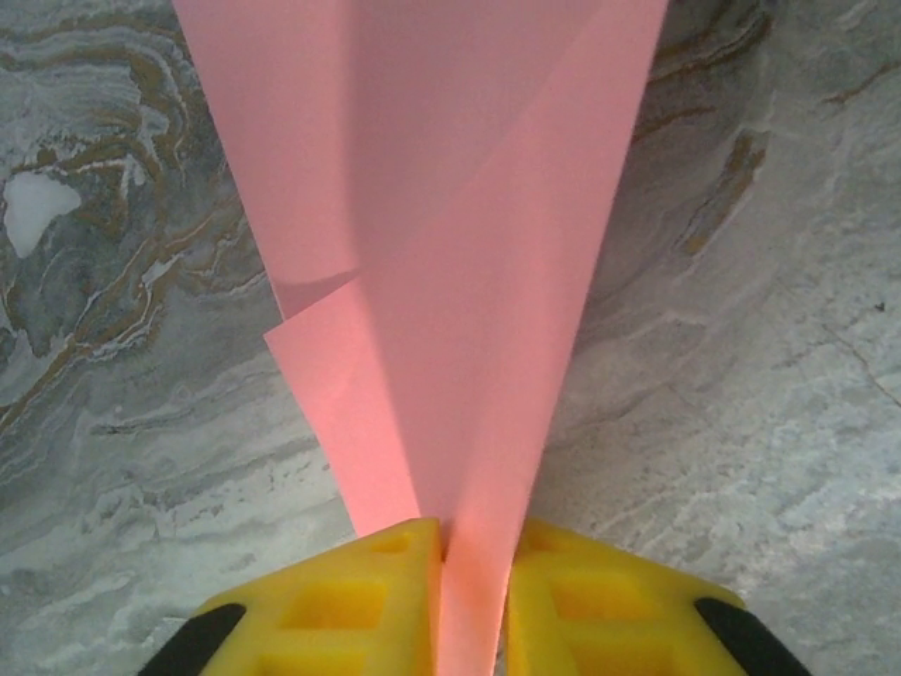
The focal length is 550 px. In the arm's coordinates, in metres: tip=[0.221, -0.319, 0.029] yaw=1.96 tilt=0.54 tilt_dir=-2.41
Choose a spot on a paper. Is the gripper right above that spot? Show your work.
Paper: at (465, 282)
Spot straight below the gripper: (465, 546)
Gap right in the image ~ -0.001 m
Gap up in the image ~ 0.046 m
Image right, in the arm's axes = (cos(yaw), sin(yaw)) = (cos(1.96), sin(1.96)) = (-0.379, 0.925)
Image up, in the arm's axes = (-sin(yaw), cos(yaw)) = (-0.925, -0.379)
Move = gap right * image right + gap up * image up = -0.001 * (-0.379, 0.925) + 0.046 * (-0.925, -0.379) = (-0.042, -0.018) m
New position = tip + move = (0.221, -0.319) + (-0.042, -0.018) = (0.179, -0.337) m
Length of the move = sqrt((-0.042)**2 + (-0.018)**2) = 0.046 m
Lined up (within 0.02 m)? 0.046 >= 0.02, so no
